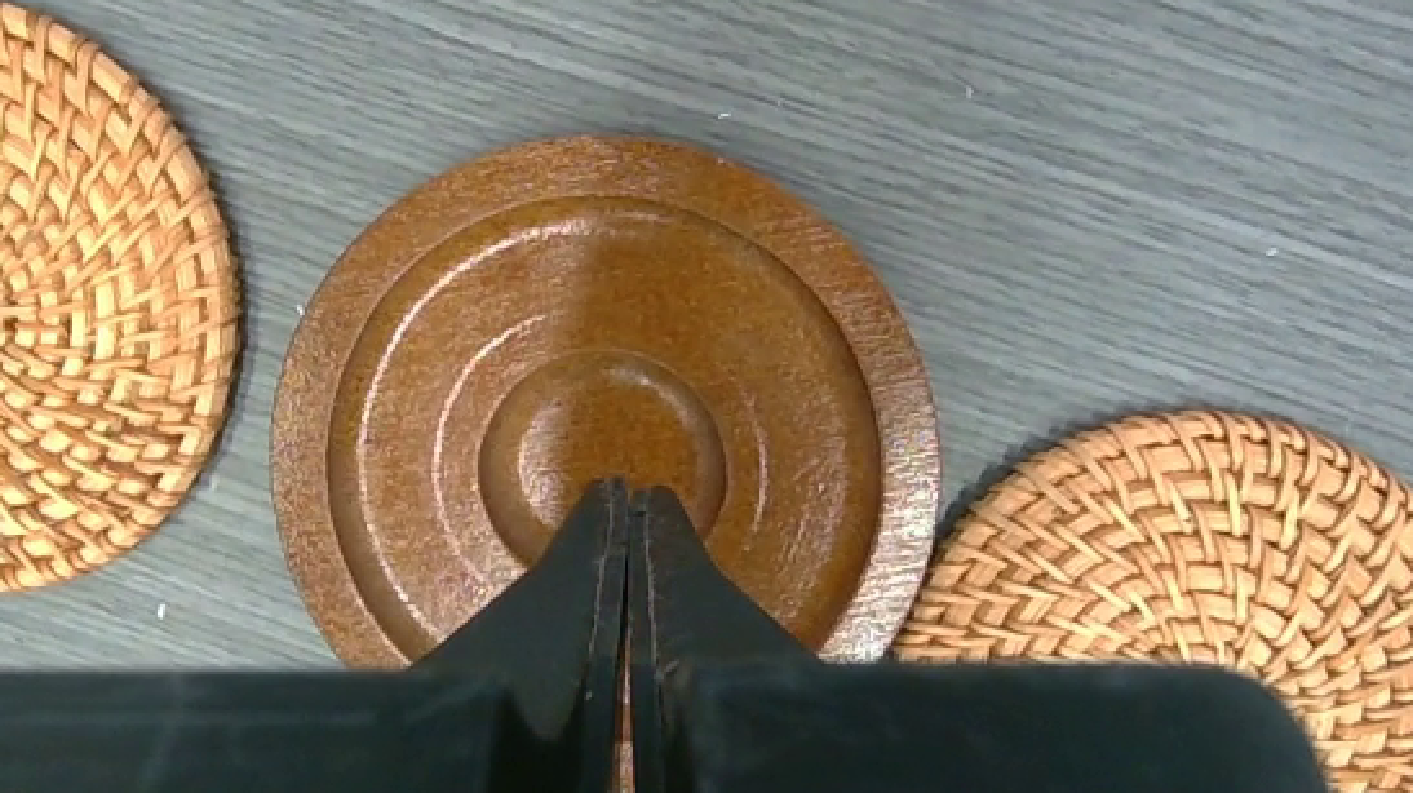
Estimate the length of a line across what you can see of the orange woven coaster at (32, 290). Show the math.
True size ≈ 9.9 cm
Opposite edges: (33, 14), (33, 585)
Apparent size = 585 − 14 = 571 px
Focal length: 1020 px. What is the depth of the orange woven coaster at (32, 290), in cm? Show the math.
Distance from the camera = focal length × true size ÷ apparent size = 1020 × 9.9 ÷ 571 = 17.7 cm
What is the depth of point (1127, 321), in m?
0.17
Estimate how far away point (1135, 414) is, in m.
0.17
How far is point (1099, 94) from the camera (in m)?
0.16
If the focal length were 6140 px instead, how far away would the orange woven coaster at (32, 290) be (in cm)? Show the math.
Distance from the camera = focal length × true size ÷ apparent size = 6140 × 9.9 ÷ 571 = 106.5 cm
